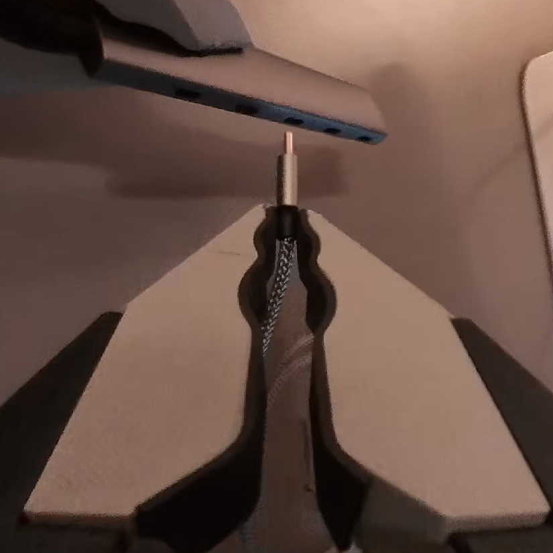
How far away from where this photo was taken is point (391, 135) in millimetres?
286

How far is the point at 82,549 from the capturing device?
6.2cm

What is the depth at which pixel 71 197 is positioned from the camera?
0.170m

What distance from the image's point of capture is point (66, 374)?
84 millimetres

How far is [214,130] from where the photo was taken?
0.207 m

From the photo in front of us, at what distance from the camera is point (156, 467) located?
7.0 cm

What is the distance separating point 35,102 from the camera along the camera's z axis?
0.162 metres
